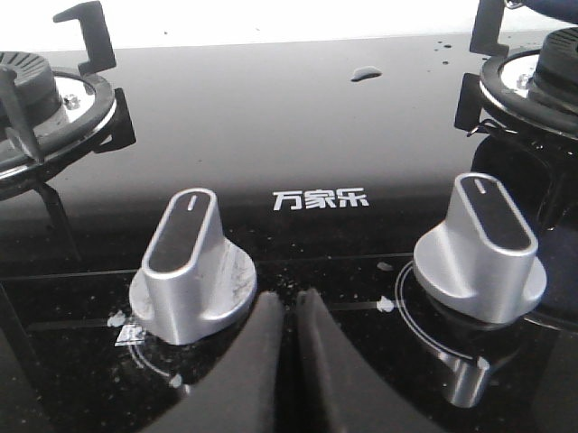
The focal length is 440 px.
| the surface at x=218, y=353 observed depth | 154 mm. |
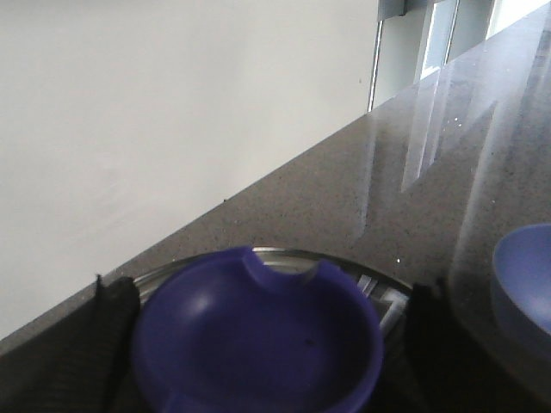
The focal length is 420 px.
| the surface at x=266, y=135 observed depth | 528 mm. |
